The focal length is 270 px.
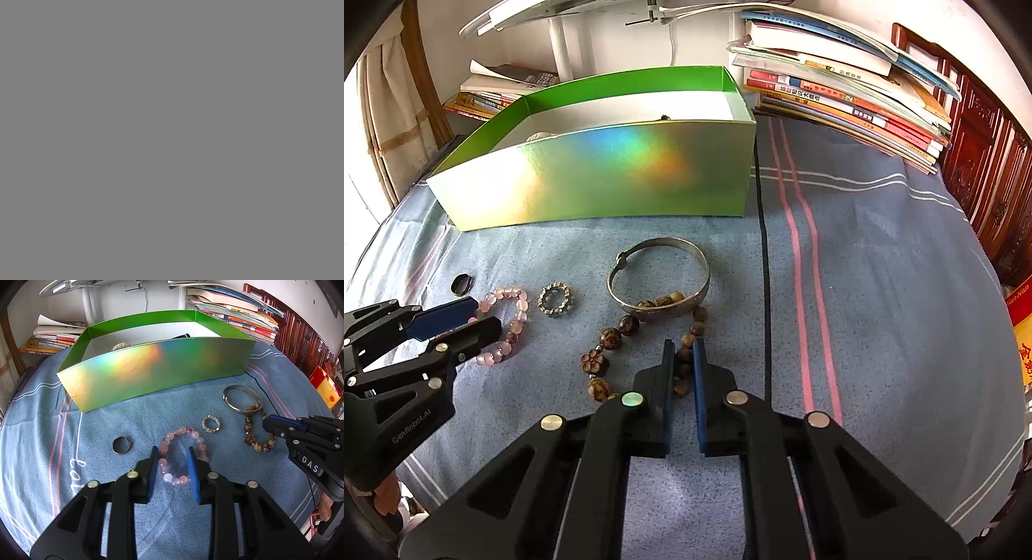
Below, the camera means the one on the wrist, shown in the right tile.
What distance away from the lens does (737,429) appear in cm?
6.6

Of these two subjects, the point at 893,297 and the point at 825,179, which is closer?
the point at 893,297

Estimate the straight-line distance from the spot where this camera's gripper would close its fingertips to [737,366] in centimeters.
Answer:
2.6

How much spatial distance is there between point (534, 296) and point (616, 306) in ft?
0.197

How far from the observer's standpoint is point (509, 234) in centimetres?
18.9

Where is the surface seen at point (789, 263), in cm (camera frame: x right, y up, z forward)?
(6.5, 1.0, 15.6)

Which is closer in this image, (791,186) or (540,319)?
(540,319)

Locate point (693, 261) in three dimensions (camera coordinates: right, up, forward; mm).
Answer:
(6, 11, 164)

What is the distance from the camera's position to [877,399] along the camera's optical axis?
0.104 metres

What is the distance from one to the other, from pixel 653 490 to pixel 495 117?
378 mm

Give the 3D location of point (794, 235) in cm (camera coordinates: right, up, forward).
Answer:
(7.3, 3.0, 16.5)

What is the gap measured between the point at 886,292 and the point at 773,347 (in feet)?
0.317

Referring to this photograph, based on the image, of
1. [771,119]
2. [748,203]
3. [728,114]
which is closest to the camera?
[748,203]

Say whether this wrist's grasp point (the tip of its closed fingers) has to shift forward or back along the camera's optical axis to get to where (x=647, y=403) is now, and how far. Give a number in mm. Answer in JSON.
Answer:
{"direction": "back", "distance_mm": 55}

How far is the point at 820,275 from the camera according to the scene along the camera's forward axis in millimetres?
152

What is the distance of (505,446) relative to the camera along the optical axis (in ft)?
0.320

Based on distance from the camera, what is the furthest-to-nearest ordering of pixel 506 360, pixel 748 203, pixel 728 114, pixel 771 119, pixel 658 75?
pixel 771 119
pixel 658 75
pixel 728 114
pixel 748 203
pixel 506 360

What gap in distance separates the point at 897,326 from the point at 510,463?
0.658 feet

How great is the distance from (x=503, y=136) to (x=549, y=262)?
0.220 m

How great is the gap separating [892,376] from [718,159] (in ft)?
0.540

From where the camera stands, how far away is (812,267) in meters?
0.154

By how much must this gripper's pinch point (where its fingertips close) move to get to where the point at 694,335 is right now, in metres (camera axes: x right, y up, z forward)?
(0.004, 0.008, 0.003)

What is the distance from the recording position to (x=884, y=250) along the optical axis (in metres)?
0.162

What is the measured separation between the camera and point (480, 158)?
0.133 metres

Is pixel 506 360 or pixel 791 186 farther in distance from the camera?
pixel 791 186

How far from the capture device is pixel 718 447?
0.205ft

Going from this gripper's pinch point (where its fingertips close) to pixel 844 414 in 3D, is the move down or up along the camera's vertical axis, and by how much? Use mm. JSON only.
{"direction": "down", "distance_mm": 31}
